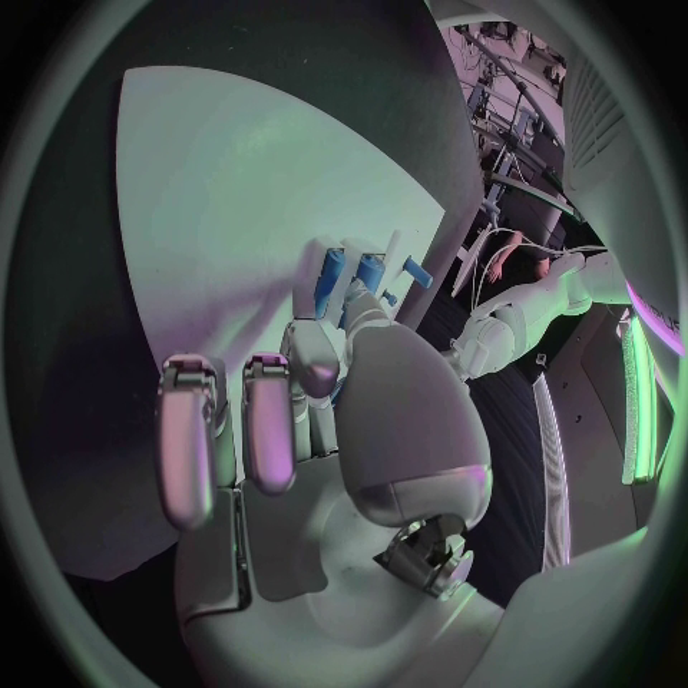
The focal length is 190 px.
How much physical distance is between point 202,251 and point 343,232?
10.4 centimetres

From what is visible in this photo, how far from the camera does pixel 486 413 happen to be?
1.327m

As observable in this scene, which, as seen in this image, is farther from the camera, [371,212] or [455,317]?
[455,317]

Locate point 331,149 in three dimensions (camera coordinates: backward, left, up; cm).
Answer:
(-9.6, 0.4, 9.5)

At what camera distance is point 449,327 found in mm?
1949

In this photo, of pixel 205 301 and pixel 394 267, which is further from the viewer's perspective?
pixel 394 267

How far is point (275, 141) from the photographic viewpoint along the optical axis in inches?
2.85

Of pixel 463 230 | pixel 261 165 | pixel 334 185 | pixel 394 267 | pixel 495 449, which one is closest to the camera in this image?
pixel 261 165

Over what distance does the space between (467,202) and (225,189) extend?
0.538m

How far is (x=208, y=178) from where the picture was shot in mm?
61

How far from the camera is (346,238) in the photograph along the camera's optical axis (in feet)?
0.496

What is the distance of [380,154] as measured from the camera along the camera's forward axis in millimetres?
122

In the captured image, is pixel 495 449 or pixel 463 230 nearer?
pixel 463 230

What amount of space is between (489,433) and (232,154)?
181.1 cm

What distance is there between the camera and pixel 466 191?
1.045 feet

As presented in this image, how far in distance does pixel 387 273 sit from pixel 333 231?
11.5cm

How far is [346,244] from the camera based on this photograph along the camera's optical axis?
14.6cm

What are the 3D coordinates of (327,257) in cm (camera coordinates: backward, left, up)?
(-12.7, 0.8, 4.7)

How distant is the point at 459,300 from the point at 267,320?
8.871 feet

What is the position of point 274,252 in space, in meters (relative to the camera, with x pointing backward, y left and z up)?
(-0.111, 0.040, 0.045)

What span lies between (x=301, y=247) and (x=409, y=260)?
18.2 centimetres

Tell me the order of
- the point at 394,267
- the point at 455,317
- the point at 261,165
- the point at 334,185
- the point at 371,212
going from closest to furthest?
the point at 261,165
the point at 334,185
the point at 371,212
the point at 394,267
the point at 455,317

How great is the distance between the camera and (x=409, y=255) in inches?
10.12
